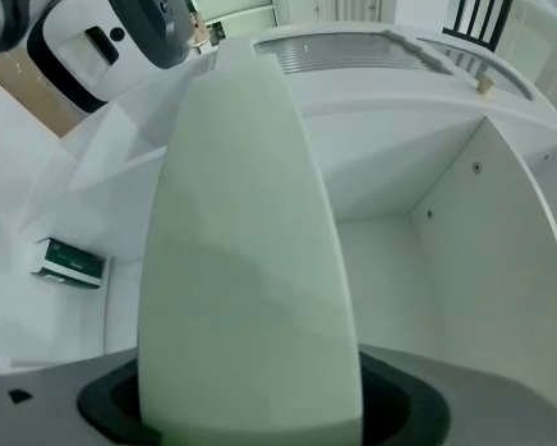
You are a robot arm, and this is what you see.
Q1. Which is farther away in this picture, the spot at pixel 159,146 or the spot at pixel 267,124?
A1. the spot at pixel 159,146

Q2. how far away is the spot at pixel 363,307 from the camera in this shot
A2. 29.7 centimetres

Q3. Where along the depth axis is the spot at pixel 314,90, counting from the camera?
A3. 16.3 centimetres

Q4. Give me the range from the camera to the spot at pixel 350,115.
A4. 17.0 centimetres

